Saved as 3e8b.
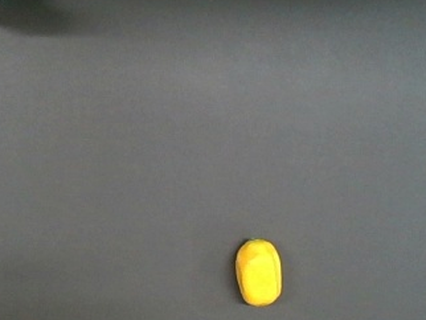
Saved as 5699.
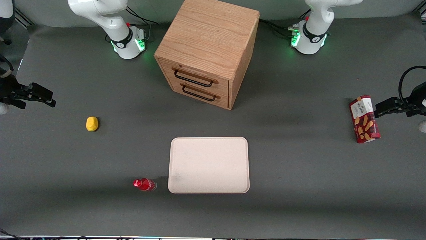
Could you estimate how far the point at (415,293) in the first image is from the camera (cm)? 65.7 centimeters
